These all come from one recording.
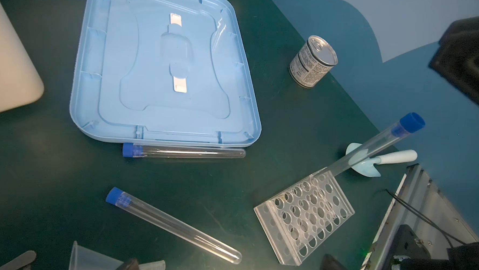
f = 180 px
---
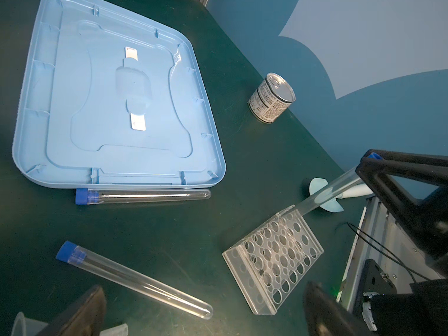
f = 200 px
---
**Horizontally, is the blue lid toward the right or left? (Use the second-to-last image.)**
left

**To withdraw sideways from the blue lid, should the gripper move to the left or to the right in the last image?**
right

